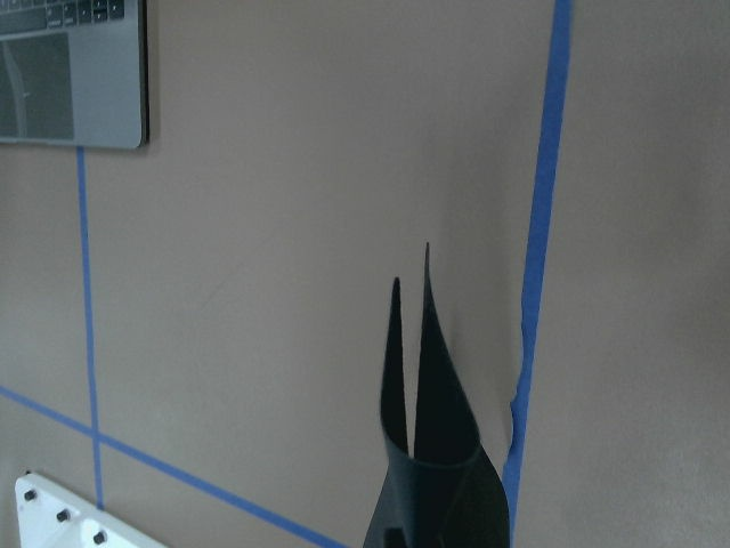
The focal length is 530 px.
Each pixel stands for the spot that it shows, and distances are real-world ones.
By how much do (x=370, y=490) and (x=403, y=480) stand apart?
0.857ft

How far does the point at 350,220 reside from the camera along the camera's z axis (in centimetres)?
32.6

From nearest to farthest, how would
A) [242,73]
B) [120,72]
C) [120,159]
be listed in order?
[242,73]
[120,72]
[120,159]

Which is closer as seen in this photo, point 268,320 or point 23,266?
point 268,320

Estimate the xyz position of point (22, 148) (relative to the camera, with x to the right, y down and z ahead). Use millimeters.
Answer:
(-323, -116, 494)

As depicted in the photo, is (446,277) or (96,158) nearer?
(446,277)

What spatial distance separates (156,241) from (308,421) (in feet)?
0.62

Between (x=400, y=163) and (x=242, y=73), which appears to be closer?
(x=400, y=163)

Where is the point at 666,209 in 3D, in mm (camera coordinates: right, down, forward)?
(138, -29, 240)

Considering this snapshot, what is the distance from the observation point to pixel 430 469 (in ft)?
0.35

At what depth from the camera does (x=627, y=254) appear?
251mm

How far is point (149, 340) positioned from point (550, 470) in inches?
12.84

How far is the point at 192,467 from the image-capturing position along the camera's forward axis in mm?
439

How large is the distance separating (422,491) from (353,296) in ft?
0.75

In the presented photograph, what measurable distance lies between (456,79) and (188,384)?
1.014 feet

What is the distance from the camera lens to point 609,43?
242 mm

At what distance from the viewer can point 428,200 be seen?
29.8 cm

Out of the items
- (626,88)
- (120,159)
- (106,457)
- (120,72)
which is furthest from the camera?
(106,457)

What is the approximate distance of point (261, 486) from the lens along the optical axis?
1.316 feet

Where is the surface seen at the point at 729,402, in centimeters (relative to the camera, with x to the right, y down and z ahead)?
(16.7, 6.0, 24.0)

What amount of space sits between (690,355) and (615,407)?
44 mm

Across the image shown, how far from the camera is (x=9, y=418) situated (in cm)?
58.8

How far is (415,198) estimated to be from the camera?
0.30 m
